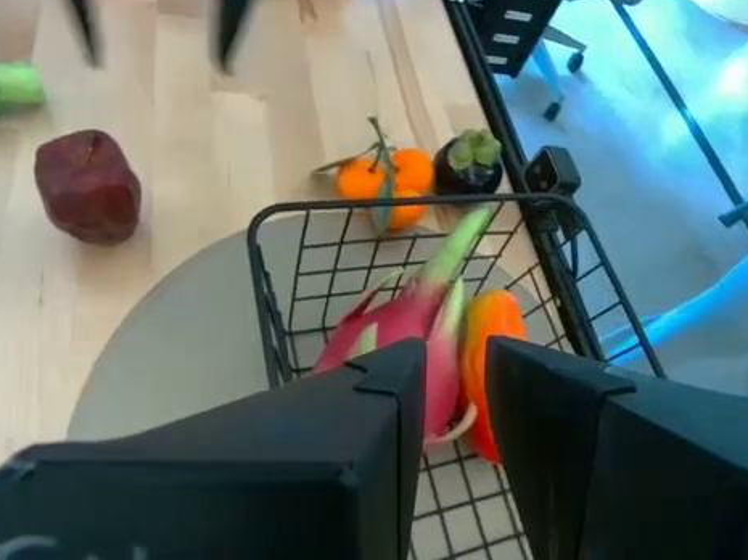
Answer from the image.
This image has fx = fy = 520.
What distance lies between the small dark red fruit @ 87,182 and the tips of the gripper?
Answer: 30.3 cm
